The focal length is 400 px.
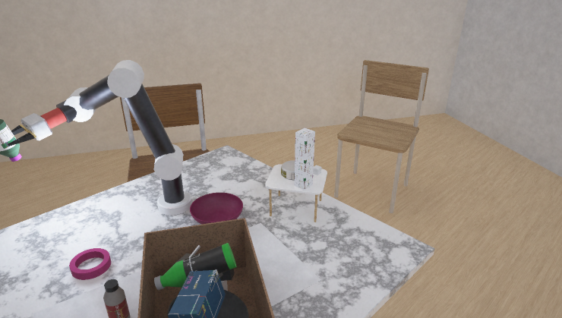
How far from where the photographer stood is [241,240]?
1.103 meters

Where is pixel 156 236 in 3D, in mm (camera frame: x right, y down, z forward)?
(-321, 200, 1028)

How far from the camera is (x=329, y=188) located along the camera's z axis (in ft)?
9.229

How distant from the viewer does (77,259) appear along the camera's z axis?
45.26 inches

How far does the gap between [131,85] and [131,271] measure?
0.534 meters

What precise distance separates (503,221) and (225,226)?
2.082 m

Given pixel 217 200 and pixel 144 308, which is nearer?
pixel 144 308

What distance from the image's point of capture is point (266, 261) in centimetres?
117.2

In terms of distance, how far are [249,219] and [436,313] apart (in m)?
1.081

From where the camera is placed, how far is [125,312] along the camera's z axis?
965 millimetres

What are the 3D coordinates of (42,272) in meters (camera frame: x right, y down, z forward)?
(-0.676, 0.321, 1.134)

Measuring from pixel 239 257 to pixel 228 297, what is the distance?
0.605ft

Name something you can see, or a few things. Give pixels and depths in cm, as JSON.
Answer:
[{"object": "bottle", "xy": [197, 263], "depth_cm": 90.2}, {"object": "bowl", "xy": [216, 208], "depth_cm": 140.6}, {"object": "box", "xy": [304, 158], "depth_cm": 123.8}]

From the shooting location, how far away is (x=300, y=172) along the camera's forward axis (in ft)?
4.174

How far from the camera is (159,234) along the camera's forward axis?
3.372 ft

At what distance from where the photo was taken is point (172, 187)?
1.354 m

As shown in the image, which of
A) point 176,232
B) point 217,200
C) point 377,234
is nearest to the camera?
point 176,232

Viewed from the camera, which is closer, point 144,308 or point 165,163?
point 144,308
